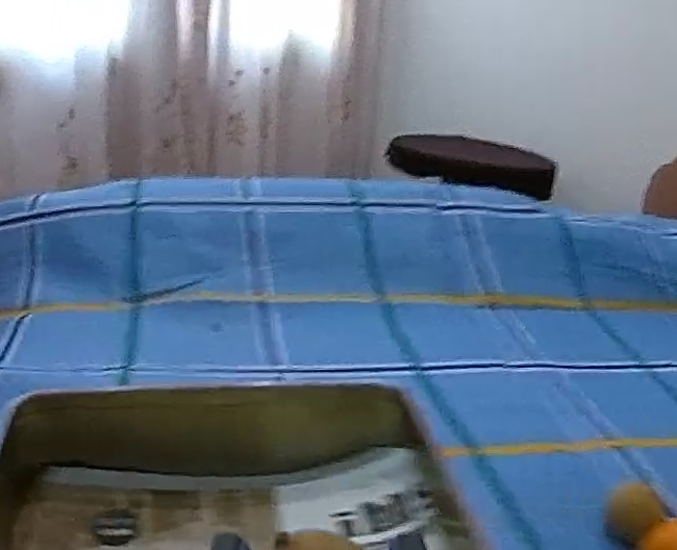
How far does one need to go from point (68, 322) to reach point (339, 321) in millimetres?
164

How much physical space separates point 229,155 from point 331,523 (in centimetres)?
159.3

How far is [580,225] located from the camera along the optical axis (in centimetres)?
46.8

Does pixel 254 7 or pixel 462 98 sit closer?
pixel 254 7

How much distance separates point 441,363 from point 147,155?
118.6 cm

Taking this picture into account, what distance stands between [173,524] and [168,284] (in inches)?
8.16

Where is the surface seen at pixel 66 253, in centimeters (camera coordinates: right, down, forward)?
(-18.2, -1.9, 40.2)

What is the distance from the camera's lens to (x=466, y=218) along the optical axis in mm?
458

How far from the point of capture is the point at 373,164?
2607 millimetres

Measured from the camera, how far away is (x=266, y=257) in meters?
0.418

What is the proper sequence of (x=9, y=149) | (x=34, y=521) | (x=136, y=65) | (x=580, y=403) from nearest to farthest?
1. (x=34, y=521)
2. (x=580, y=403)
3. (x=9, y=149)
4. (x=136, y=65)

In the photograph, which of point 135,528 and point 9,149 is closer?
point 135,528

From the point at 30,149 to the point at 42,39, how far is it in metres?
0.218

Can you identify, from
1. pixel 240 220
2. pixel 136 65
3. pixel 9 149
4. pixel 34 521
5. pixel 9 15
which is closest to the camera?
pixel 34 521

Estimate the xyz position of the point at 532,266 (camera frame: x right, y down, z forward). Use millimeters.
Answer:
(140, -9, 447)

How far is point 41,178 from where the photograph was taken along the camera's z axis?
1.136m

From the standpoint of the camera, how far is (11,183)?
1.088m

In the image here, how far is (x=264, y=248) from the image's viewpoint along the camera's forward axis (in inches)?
16.56

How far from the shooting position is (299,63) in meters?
2.065

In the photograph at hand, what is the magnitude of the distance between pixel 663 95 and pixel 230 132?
1694mm

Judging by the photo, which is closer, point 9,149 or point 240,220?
point 240,220

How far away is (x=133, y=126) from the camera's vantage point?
1.355 m

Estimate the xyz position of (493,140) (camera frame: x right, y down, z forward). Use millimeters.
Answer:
(630, -569, 2538)
